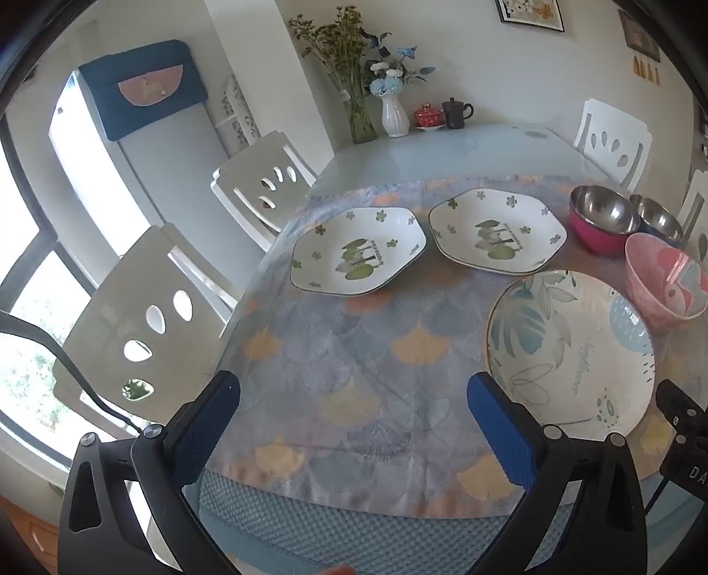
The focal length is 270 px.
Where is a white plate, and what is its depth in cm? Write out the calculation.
Position in the image: (355, 252)
Endpoints: (295, 285), (416, 219)
Span in pixels = sqrt((416 - 295)**2 + (285 - 219)**2) = 138 px
True span ~ 19.3 cm
Distance = focal length * true span / span in pixels = 270 * 19.3 / 138 = 37.8 cm
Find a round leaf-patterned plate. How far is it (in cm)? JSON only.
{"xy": [569, 348], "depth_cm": 20.7}
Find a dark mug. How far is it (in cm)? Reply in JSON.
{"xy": [453, 109], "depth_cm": 72.1}
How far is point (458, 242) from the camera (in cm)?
35.7
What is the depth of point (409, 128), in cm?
84.1
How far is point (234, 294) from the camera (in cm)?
50.3
